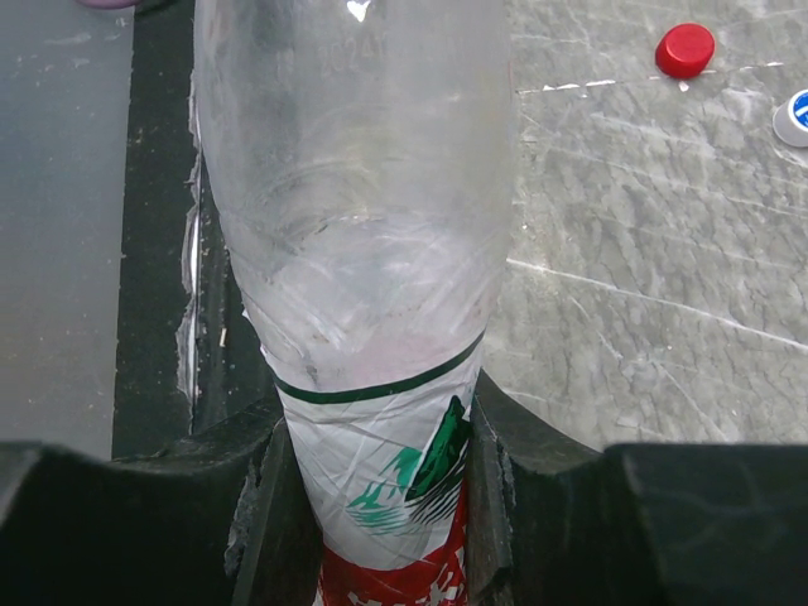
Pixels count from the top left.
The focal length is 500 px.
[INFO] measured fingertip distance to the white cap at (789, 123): 11.5 in.
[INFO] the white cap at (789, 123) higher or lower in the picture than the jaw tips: Higher.
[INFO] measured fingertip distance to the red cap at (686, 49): 11.4 in.
